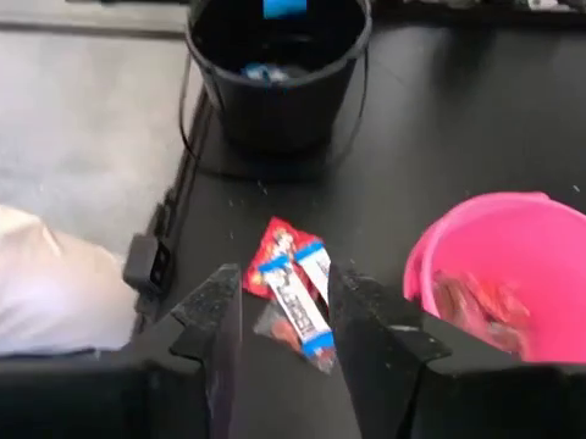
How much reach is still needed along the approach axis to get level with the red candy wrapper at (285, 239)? 10.8 inches along the approach axis.
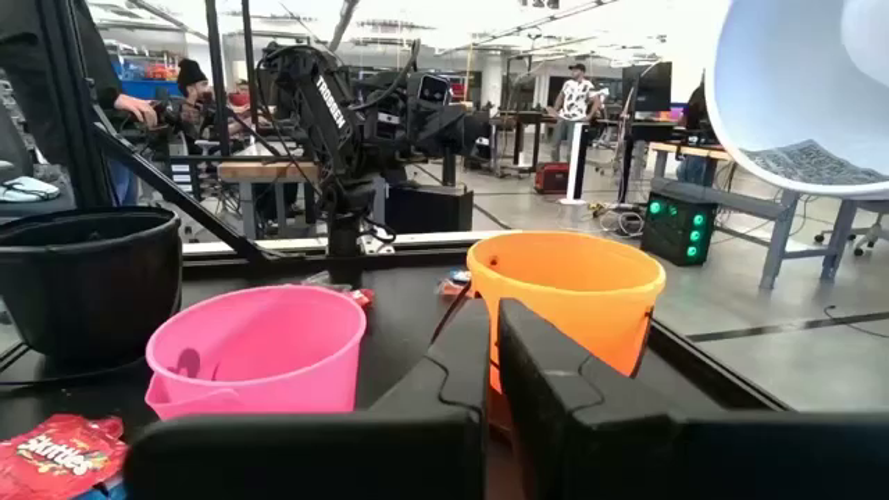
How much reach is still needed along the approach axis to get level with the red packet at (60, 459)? 5.5 inches along the approach axis.
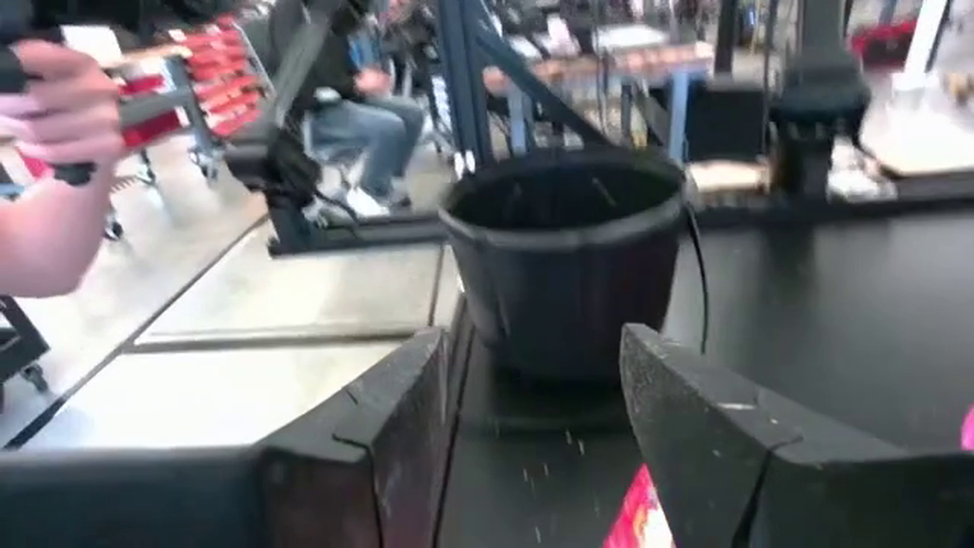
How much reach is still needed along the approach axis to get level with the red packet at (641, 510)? 4.2 inches along the approach axis.
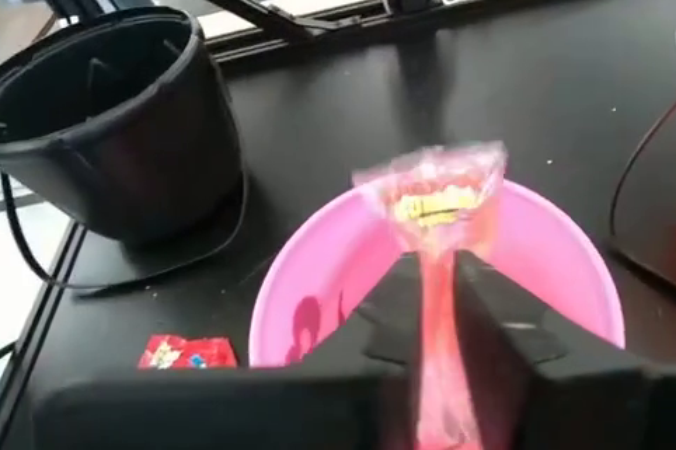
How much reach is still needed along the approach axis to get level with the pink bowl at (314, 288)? 4.0 inches along the approach axis.
